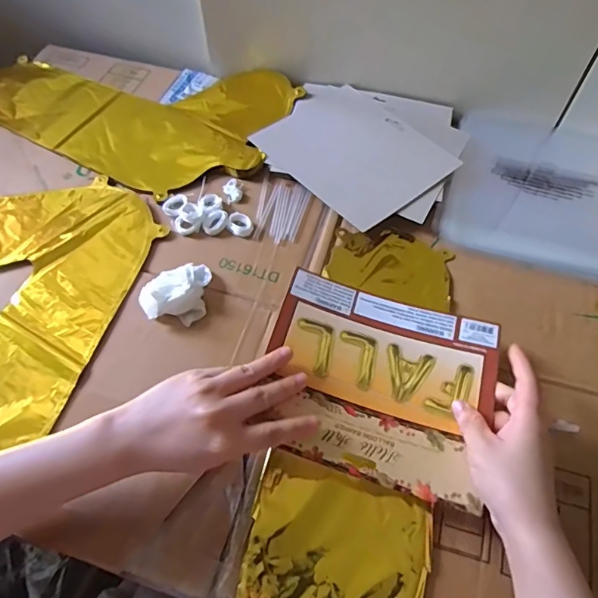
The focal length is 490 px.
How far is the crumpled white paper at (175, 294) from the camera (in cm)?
46.8
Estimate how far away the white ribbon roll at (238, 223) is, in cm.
52.5
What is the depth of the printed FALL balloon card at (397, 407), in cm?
41.1
